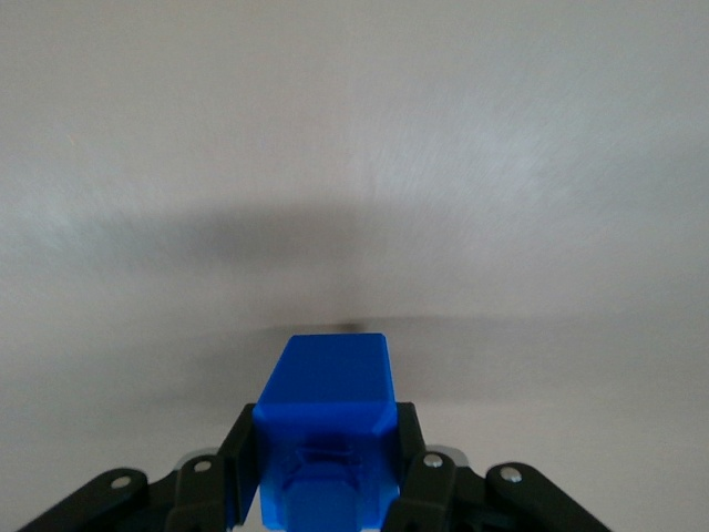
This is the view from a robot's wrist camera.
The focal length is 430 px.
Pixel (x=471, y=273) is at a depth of 22.3 cm.
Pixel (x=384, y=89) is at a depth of 21.0 cm.
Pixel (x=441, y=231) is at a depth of 22.0 cm.
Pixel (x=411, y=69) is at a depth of 20.8 cm.
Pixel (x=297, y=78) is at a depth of 21.0 cm.
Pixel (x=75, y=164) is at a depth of 22.0 cm.
